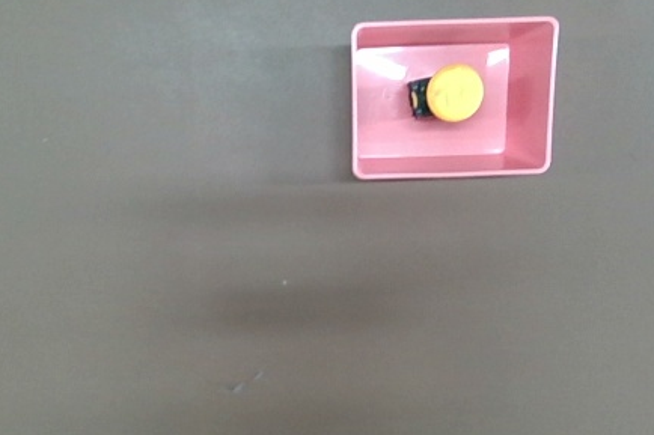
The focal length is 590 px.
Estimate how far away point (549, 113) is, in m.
0.417
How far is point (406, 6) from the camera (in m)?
0.466
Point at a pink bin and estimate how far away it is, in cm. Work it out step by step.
Position in the image: (505, 140)
Opposite edges: (353, 100), (553, 95)
Size in pixels = √((553 - 353)² + (100 - 95)²) = 200 px
Real size ≈ 15.1 cm
Depth = focal length × real size / size in pixels = 590 × 15.1 / 200 = 44.5 cm
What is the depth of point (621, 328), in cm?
52.4
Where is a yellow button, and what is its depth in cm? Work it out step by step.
Position in the image: (454, 91)
Opposite edges: (455, 65), (455, 121)
Size in pixels = 121 - 65 = 56 px
Real size ≈ 3.8 cm
Depth = focal length × real size / size in pixels = 590 × 3.8 / 56 = 40.0 cm
